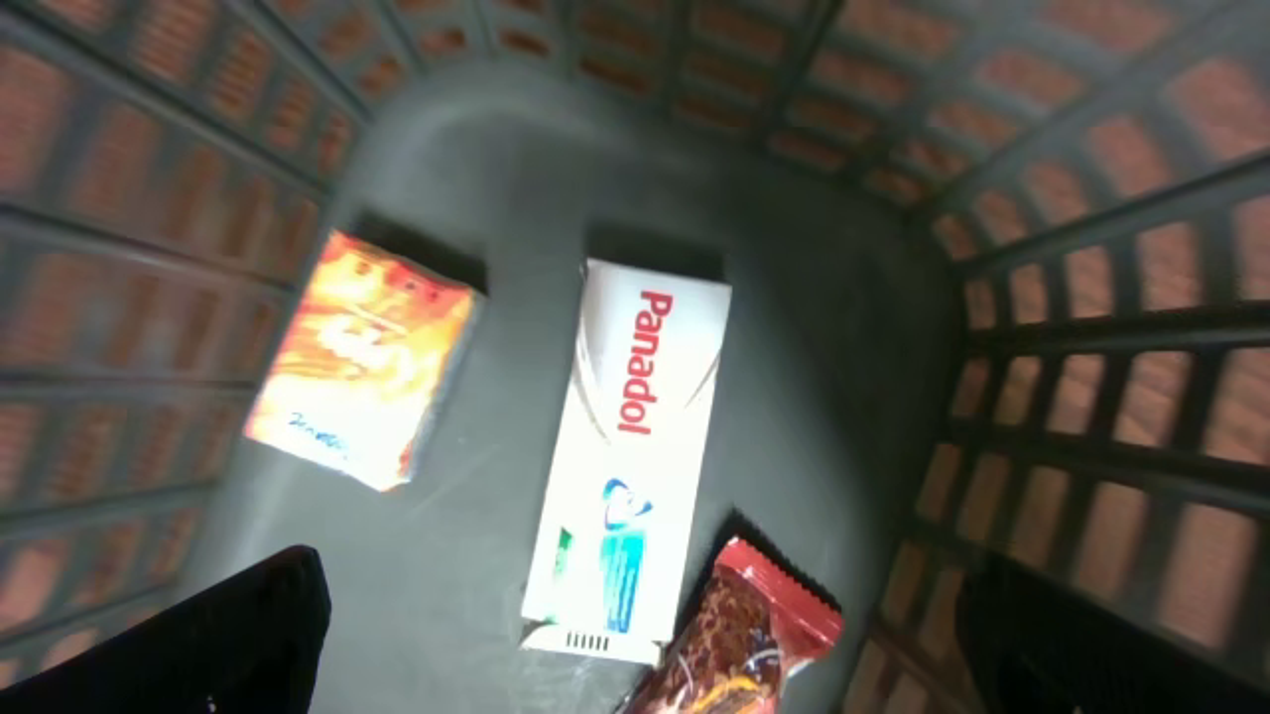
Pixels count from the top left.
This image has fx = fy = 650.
* **Euclidean distance the box at [610, 552] to the wrapper at [764, 627]:** 0.06 m
* **the box at [610, 552] end-to-end length:** 0.14 m
* **the box at [610, 552] aperture needed:** 0.05 m
